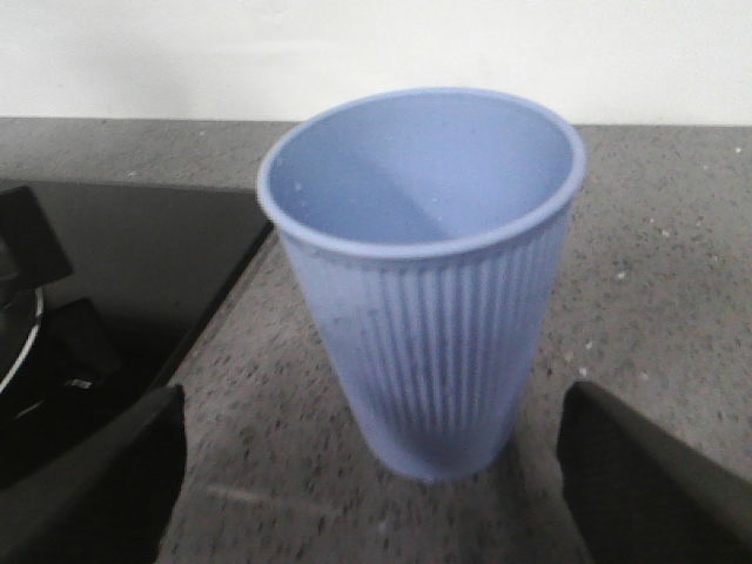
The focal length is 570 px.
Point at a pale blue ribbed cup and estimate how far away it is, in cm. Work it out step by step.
Pixel: (416, 205)
Edge pixels: (355, 416), (444, 89)
Apparent span = √((444 - 355)² + (416 - 89)²) = 339 px
True span ≈ 10.5 cm
Depth = focal length × true span / apparent span = 570 × 10.5 / 339 = 17.7 cm
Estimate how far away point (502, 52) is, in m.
0.354
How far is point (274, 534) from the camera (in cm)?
18.5
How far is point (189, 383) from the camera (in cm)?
23.9
